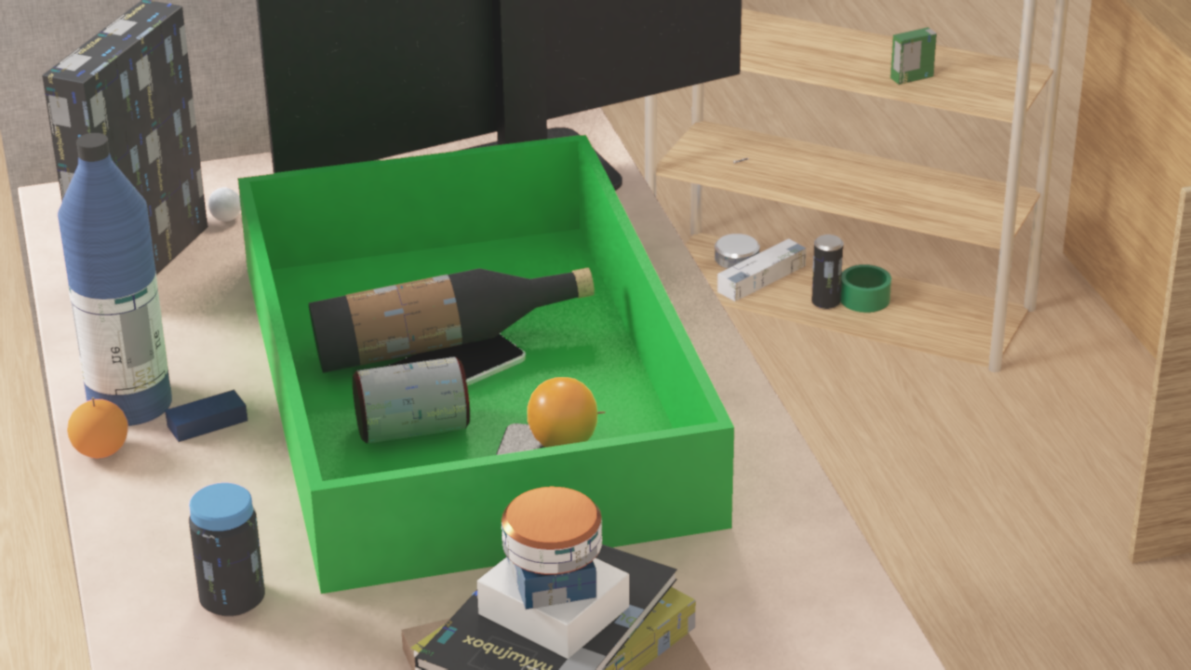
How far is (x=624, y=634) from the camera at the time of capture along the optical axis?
203.6cm

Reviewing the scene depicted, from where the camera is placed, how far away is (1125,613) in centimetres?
358.9

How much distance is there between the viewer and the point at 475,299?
2.476 m

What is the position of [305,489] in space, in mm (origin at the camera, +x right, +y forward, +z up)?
(-271, 2196, -145)

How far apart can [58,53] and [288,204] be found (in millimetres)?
408

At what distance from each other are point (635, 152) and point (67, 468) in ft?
8.527

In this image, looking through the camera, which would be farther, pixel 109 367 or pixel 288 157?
pixel 288 157

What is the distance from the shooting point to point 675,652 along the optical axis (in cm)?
208.1

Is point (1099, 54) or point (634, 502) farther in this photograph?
point (1099, 54)

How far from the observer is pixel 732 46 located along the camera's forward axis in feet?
9.501

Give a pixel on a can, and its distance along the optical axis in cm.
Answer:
(410,400), 235.1 cm

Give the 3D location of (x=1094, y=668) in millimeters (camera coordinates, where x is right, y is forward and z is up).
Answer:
(741, 3484, -495)

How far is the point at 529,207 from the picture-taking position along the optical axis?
2714mm

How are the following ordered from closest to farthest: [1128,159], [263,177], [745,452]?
[745,452] < [263,177] < [1128,159]

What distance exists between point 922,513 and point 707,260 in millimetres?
849

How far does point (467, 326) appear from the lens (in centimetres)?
248.0

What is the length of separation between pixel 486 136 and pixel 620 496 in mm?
849

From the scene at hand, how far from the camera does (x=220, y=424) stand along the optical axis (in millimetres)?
2416
